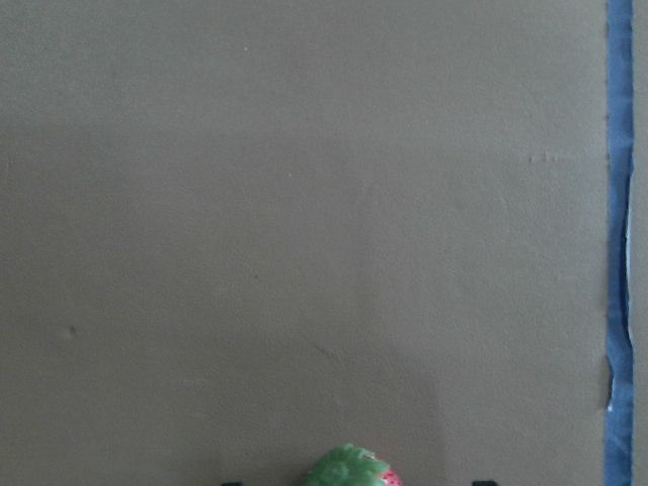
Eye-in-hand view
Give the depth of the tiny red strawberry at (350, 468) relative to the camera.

15.9 cm.

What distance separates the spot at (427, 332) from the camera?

I'd estimate 16.9 cm.

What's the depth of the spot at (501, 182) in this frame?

The spot at (501, 182) sits about 17.5 cm away.

